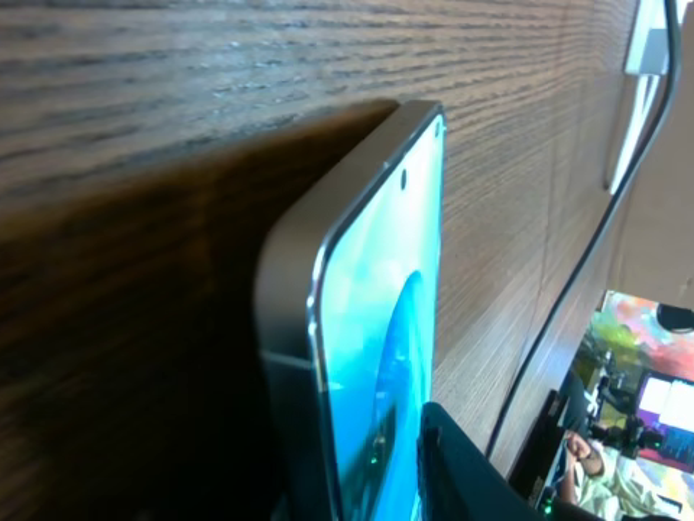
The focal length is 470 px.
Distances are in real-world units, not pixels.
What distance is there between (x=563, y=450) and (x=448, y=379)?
0.389m

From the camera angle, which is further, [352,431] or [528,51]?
[528,51]

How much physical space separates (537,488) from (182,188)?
449mm

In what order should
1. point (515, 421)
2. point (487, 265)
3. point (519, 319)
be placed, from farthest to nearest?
1. point (515, 421)
2. point (519, 319)
3. point (487, 265)

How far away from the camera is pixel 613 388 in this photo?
2.126 meters

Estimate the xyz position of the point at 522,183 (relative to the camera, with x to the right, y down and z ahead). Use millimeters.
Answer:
(72, -32, 189)

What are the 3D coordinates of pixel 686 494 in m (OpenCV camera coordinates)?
(1.620, 1.116, 2.151)

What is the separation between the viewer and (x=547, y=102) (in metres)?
0.188

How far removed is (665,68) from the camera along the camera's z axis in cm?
31.2

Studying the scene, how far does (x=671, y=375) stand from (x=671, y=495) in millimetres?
609

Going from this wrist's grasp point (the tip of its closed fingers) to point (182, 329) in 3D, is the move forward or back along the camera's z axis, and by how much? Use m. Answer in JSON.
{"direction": "back", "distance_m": 0.027}

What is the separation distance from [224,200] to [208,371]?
0.027 m

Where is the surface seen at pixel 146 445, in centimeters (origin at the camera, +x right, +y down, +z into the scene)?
(-2.9, 2.7, 6.8)

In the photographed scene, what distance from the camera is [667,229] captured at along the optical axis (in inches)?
28.25

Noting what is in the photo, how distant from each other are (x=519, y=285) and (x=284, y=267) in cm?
20.8

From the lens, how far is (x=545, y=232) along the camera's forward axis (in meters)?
0.252

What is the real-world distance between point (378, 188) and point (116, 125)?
0.032m

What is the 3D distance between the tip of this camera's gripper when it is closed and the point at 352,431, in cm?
3.5

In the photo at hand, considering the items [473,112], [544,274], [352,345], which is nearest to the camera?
[352,345]

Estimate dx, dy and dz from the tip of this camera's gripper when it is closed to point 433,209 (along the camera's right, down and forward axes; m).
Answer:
(0.015, -0.045, 0.001)

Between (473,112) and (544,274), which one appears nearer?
(473,112)

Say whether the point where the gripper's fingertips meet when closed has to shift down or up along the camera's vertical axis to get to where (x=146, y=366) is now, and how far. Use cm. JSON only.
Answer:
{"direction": "up", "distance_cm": 1.9}

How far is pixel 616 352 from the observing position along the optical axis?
2171 millimetres

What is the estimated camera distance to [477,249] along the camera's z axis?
6.50 inches

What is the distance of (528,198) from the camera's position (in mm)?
205

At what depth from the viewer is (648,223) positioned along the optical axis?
0.731 meters

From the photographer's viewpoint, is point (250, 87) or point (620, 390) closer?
point (250, 87)
